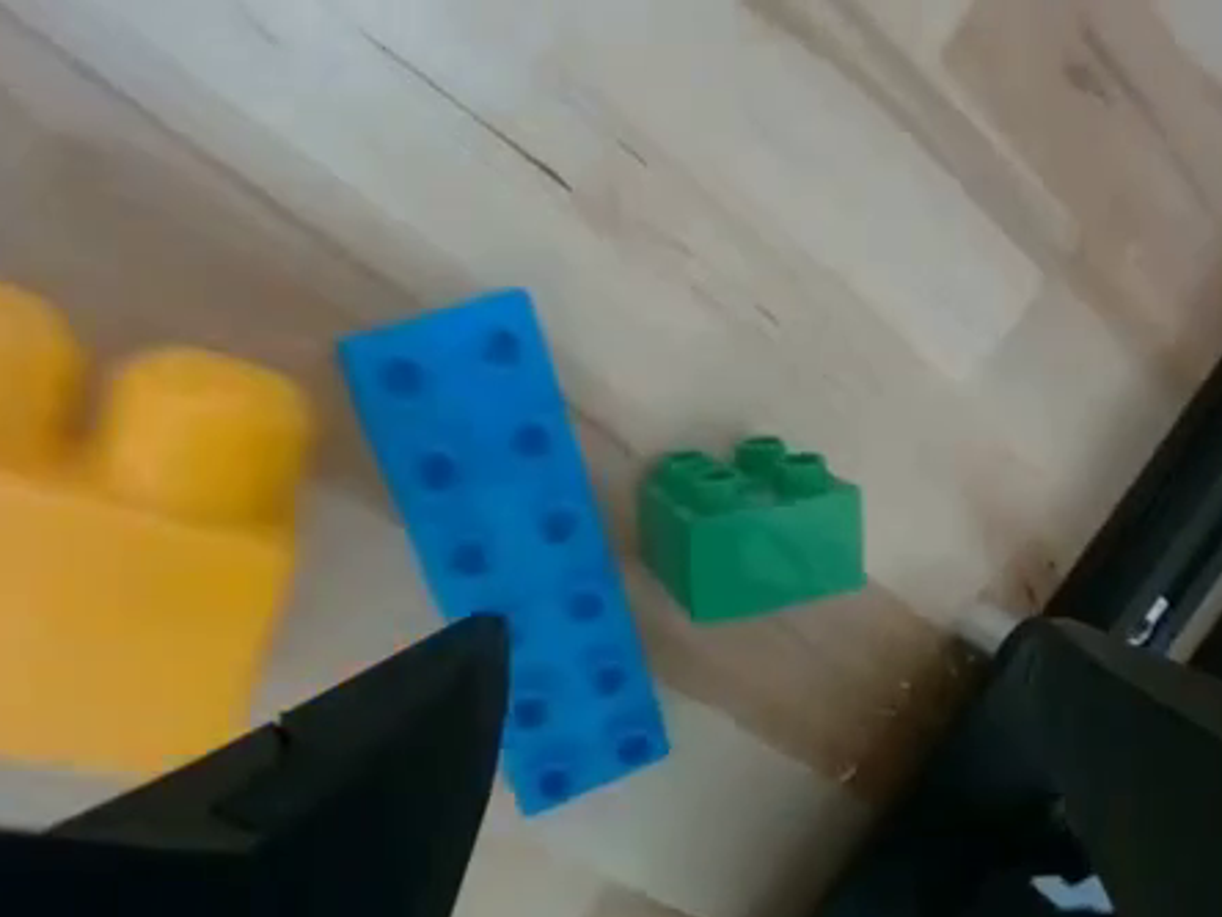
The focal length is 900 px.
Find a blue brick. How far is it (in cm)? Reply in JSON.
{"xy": [449, 373], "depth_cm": 14.3}
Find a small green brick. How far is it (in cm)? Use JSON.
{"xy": [749, 519], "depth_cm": 15.1}
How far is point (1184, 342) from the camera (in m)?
0.21
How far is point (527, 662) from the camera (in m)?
0.16
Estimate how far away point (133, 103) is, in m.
0.13
